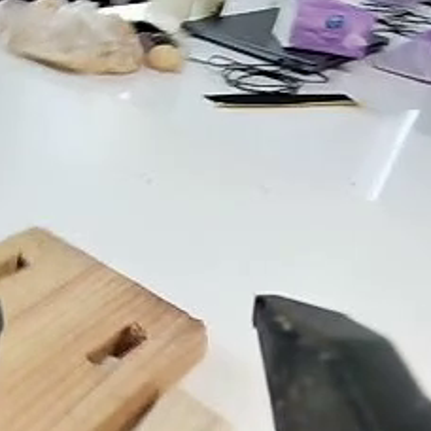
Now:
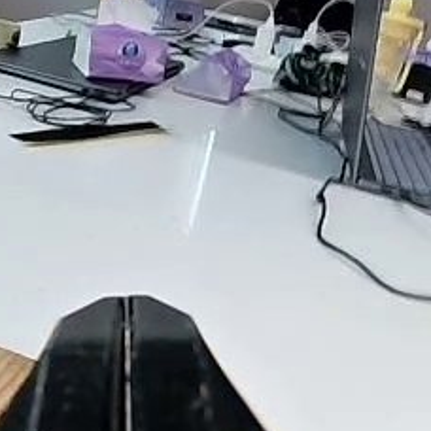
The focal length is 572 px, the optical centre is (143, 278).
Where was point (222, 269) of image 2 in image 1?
[391, 238]
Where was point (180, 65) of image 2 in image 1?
[385, 41]
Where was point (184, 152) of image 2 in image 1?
[376, 127]
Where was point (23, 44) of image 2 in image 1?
[226, 13]
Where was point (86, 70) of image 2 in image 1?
[285, 41]
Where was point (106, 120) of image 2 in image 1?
[297, 89]
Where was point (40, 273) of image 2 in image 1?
[217, 214]
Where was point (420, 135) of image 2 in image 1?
out of view
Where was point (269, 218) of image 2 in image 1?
out of view
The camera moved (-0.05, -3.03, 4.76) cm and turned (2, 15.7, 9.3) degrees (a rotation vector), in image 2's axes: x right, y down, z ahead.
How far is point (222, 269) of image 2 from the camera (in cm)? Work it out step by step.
In image 1: (391, 238)
Lens distortion: small
Without the rotation = (391, 238) rotated by (-2, -15.7, -9.3) degrees = (214, 236)
Parallax in y = 236 - 269 = -33 px
Pixels from centre = 236 - 278 = -42 px
Depth = (focal length · move down - pixels from centre · move ahead) / parallax = (572 · (-3.03) - (-42) · 4.76) / (-33) = (-1733.16 - (-199.92)) / (-33) = -1533.24 / (-33) = 46.5 cm
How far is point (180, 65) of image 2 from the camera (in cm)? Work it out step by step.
In image 1: (385, 41)
Lens distortion: small
Without the rotation = (385, 41) rotated by (-2, -15.7, -9.3) degrees = (179, 57)
Parallax in y = 57 - 65 = -8 px, too small to triangulate
Estimated depth ≈ 103.0 cm
